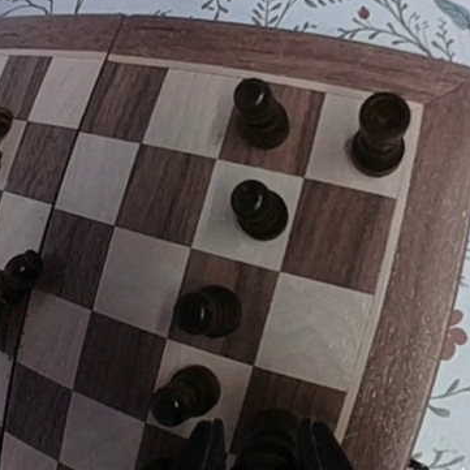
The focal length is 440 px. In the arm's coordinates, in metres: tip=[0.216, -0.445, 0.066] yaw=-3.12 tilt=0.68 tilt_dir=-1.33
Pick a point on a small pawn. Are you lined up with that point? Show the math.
Small pawn: at (190, 395)
Where the gripper would land if lowered vertically: (262, 438)
Error right in the picture ~ -0.023 m
Error up in the picture ~ 0.005 m
Picture right, in the arm's axes = (cos(yaw), sin(yaw)) = (cos(-3.12), sin(-3.12)) = (-1.000, -0.022)
Picture up, in the arm's axes = (-sin(yaw), cos(yaw)) = (0.022, -1.000)
Move = error right * picture right + error up * picture up = -0.023 * (-1.000, -0.022) + 0.005 * (0.022, -1.000) = (0.023, -0.004) m
New position = tip + move = (0.216, -0.445) + (0.023, -0.004) = (0.239, -0.449) m
Length of the move = sqrt(0.023**2 + (-0.004)**2) = 0.023 m
Lined up (within 0.02 m)? 0.023 >= 0.02, so no
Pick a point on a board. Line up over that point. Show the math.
Board: at (126, 155)
Where the gripper would land if lowered vertically: (262, 438)
Error right in the picture ~ -0.055 m
Error up in the picture ~ 0.083 m
Picture right, in the arm's axes = (cos(yaw), sin(yaw)) = (cos(-3.12), sin(-3.12)) = (-1.000, -0.022)
Picture up, in the arm's axes = (-sin(yaw), cos(yaw)) = (0.022, -1.000)
Move = error right * picture right + error up * picture up = -0.055 * (-1.000, -0.022) + 0.083 * (0.022, -1.000) = (0.057, -0.082) m
New position = tip + move = (0.216, -0.445) + (0.057, -0.082) = (0.273, -0.527) m
Length of the move = sqrt(0.057**2 + (-0.082)**2) = 0.100 m
Already lined up (within 0.02 m)? 0.100 >= 0.02, so no
